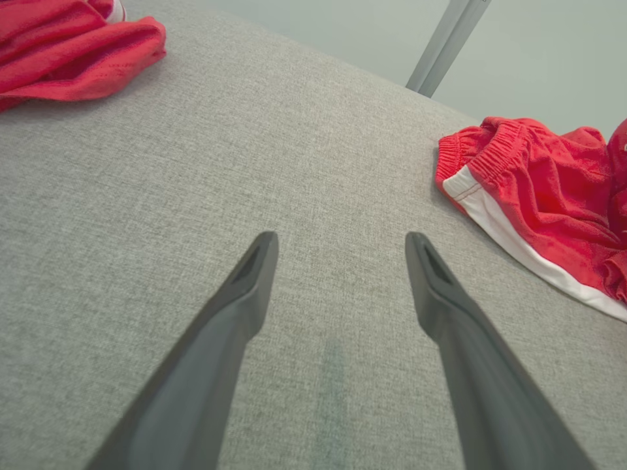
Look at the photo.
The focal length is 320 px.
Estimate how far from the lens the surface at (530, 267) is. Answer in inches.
8.2 inches from the camera.
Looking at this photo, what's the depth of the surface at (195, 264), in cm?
I'd say 14.5 centimeters.
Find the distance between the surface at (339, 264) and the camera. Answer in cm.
Close to 16.6 centimeters.
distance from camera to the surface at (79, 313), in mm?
Estimated at 122 millimeters.
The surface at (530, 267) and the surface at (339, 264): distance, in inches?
Straight line: 5.5 inches.
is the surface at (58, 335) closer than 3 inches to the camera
No.
